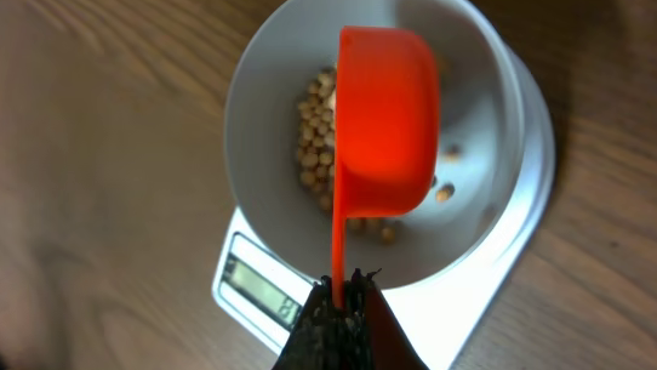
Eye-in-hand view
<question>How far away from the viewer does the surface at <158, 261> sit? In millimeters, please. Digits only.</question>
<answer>321</answer>
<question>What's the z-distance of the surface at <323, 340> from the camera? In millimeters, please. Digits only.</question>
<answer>71</answer>
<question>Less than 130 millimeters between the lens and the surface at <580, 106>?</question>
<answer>nope</answer>
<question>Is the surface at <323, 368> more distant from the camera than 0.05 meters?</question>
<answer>yep</answer>
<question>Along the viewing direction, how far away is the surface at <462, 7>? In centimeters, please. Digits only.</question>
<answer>12.4</answer>
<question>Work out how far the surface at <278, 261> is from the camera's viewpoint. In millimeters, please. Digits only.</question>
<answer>242</answer>
